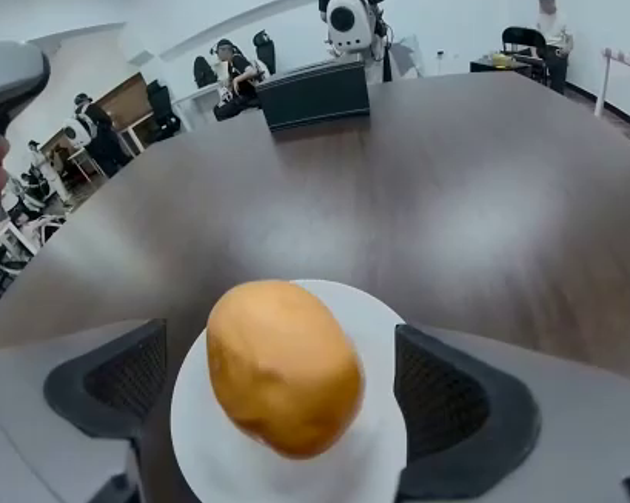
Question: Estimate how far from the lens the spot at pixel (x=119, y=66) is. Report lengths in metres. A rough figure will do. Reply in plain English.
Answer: 2.4 meters, roughly.

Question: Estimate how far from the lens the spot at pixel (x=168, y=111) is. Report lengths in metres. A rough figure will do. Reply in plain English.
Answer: 2.9 meters, roughly.

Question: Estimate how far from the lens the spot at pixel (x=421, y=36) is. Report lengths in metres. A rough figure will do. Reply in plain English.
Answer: 2.3 meters, roughly.

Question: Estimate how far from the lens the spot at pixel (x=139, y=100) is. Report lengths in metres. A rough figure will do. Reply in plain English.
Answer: 2.9 meters, roughly.

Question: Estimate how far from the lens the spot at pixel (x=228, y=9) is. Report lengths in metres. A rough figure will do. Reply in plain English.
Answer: 2.0 meters, roughly.

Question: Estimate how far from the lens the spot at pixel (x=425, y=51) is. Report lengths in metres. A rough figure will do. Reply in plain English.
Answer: 2.5 meters, roughly.

